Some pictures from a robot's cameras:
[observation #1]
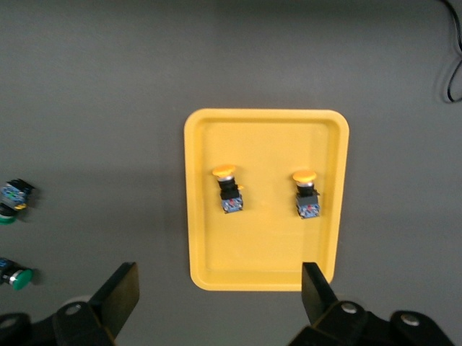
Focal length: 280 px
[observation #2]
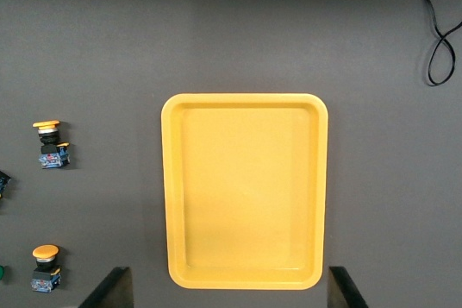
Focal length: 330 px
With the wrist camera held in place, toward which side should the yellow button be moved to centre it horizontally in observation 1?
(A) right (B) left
B

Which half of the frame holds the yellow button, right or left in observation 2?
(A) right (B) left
B

